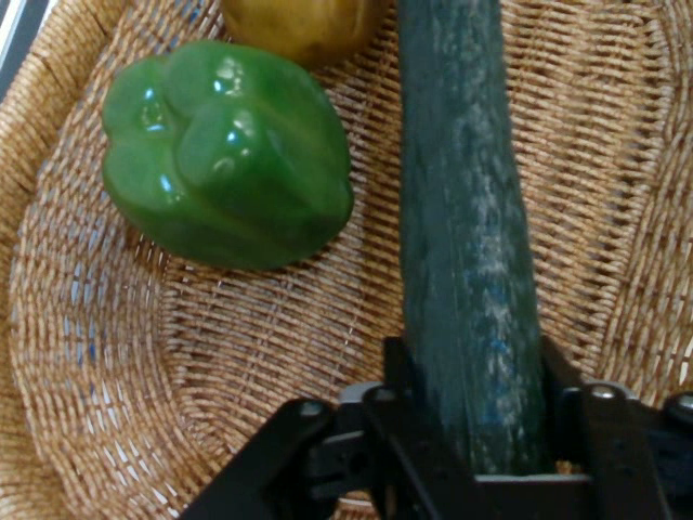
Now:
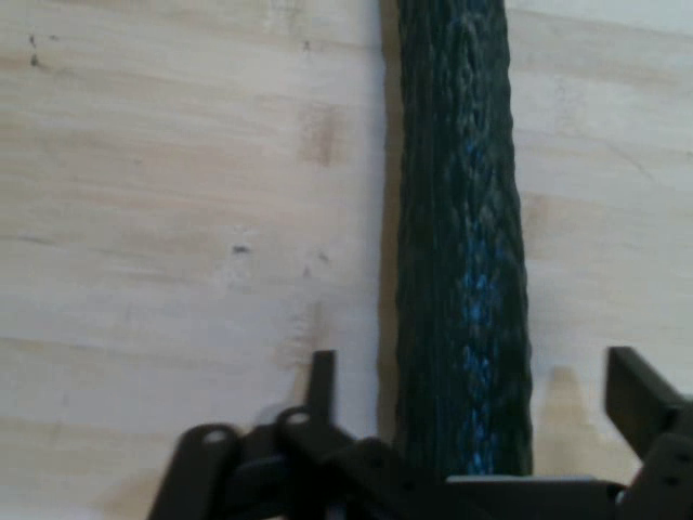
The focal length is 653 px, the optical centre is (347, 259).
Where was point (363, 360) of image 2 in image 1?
out of view
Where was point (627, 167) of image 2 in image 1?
out of view
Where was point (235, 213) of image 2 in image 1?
out of view
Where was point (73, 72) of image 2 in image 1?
out of view
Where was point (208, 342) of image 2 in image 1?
out of view
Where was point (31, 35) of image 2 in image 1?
out of view
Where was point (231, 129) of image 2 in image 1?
out of view
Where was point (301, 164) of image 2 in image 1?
out of view
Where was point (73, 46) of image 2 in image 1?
out of view
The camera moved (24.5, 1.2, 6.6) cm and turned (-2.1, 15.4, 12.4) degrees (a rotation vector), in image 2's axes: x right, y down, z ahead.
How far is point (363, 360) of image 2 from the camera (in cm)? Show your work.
Same point in image 1: out of view, so can't triangulate
Depth by eye ~ 21.4 cm
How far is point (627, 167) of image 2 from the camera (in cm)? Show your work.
Same point in image 1: out of view, so can't triangulate
Depth by eye ~ 23.7 cm
